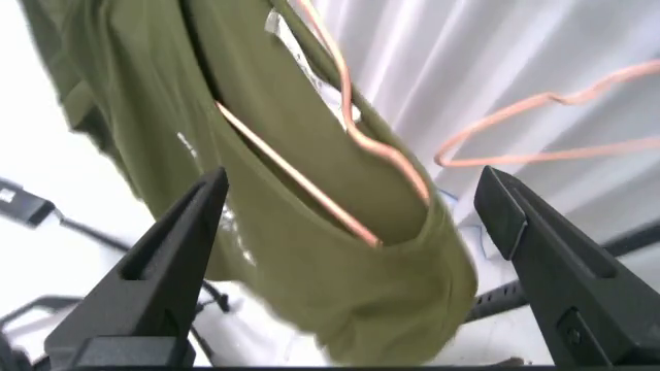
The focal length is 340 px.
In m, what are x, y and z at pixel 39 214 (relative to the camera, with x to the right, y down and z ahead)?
(-0.932, 0.095, 1.075)

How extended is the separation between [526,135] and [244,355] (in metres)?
1.074

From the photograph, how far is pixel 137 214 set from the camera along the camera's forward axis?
3.765 ft

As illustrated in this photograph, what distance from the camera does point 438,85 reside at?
3.825 ft

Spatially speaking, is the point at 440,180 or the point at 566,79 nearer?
the point at 566,79

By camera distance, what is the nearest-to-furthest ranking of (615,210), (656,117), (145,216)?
(656,117)
(615,210)
(145,216)

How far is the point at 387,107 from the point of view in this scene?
1431mm

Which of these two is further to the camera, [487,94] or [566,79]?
[487,94]

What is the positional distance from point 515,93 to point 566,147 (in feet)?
0.679

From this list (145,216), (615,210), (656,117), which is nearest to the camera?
(656,117)

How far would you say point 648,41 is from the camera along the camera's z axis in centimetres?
69.4

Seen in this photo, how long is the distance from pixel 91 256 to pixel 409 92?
1.243 meters

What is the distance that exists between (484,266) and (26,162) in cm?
169.5

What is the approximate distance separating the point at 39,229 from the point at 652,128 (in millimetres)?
1709

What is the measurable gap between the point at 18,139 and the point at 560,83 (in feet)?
5.774

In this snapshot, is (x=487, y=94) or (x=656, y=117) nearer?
(x=656, y=117)

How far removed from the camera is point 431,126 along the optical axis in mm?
1311

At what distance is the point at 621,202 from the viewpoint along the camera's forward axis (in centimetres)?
85.8

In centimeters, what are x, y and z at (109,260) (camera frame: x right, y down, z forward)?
(-68.9, 23.8, 105.5)

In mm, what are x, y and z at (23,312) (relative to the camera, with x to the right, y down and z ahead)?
(-841, 353, 917)

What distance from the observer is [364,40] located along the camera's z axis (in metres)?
1.361

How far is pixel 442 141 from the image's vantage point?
128.5 centimetres

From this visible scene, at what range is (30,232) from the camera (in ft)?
3.436
